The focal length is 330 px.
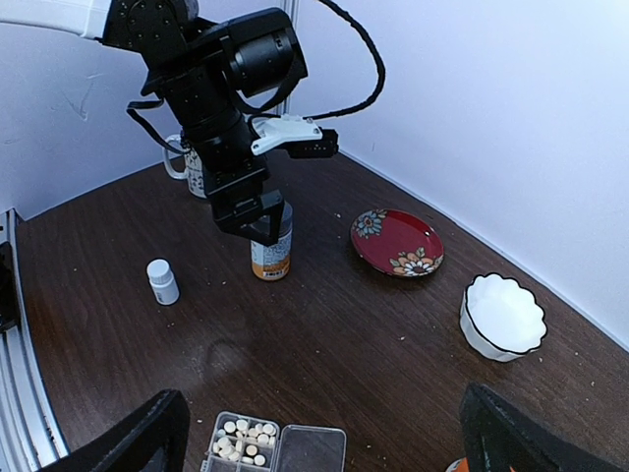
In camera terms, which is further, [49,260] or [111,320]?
[49,260]

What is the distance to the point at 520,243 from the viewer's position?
54.7cm

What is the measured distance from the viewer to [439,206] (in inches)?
25.88

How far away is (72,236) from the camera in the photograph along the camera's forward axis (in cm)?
46.5

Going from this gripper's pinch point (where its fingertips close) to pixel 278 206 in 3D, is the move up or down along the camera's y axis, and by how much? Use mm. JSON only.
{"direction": "up", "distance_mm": 80}

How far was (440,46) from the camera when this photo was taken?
0.512m

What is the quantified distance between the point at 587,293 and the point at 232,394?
2.005 feet

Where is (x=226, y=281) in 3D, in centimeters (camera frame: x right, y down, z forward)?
(-12.9, 6.7, 44.9)

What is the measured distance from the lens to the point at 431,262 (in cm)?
50.9

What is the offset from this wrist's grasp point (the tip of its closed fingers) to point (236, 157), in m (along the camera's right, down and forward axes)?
(-0.079, -0.125, 0.207)

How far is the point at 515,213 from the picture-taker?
53.7 cm

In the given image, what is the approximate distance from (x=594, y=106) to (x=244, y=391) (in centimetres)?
62.7

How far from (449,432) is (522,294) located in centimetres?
24.0

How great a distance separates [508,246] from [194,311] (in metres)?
0.554

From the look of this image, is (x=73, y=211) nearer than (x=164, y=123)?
Yes

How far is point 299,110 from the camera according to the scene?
2.776 ft

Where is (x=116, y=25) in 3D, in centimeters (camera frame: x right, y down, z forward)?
(-15.3, -15.7, 18.4)

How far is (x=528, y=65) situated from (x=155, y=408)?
60.4cm

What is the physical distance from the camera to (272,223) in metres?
0.337

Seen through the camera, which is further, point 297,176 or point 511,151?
point 297,176

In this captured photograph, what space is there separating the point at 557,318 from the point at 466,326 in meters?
0.213

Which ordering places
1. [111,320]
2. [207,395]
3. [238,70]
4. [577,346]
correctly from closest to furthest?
[238,70] < [207,395] < [111,320] < [577,346]

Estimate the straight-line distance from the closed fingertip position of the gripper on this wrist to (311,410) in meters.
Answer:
0.275

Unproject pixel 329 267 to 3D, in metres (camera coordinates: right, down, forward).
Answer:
(0.015, 0.050, 0.491)

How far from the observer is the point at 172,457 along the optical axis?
0.269 feet

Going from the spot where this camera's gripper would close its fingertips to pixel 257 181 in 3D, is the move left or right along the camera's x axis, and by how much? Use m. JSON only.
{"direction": "left", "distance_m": 0.058}

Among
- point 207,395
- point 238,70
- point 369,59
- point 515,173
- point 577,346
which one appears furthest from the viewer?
point 369,59
